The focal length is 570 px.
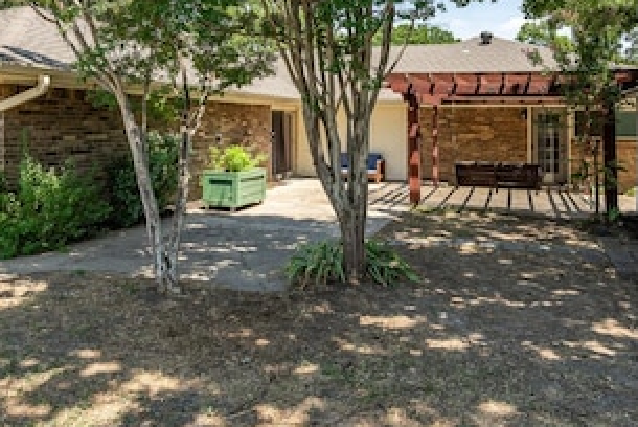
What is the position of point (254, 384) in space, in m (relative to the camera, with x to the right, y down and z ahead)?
(-0.45, 1.17, 4.20)

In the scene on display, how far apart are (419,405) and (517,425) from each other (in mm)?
605

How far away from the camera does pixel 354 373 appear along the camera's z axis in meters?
4.33

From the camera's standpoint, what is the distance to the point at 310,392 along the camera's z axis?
4060mm

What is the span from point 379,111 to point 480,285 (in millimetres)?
11439

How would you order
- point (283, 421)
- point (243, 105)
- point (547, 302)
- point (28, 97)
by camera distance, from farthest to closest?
point (243, 105)
point (28, 97)
point (547, 302)
point (283, 421)

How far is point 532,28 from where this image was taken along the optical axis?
1202 centimetres

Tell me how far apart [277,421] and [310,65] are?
141 inches

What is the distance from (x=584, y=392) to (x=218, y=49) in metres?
4.79

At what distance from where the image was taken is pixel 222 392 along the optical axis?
4074 mm

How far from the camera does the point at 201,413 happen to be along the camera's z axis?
12.4 ft

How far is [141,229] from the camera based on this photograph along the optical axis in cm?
979

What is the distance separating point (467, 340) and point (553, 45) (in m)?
7.95

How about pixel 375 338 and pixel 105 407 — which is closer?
pixel 105 407

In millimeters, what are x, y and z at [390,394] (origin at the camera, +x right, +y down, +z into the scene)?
(482, 1186, 4001)

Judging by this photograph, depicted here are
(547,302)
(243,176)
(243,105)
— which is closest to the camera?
(547,302)

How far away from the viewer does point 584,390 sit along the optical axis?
402 centimetres

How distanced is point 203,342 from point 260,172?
7.86 m

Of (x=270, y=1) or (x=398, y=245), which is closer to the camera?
(x=270, y=1)

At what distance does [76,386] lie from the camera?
4150 mm

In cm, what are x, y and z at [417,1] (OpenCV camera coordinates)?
(104, -225, 570)

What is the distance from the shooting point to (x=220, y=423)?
12.0 feet

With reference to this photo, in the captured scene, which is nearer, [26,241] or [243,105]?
[26,241]
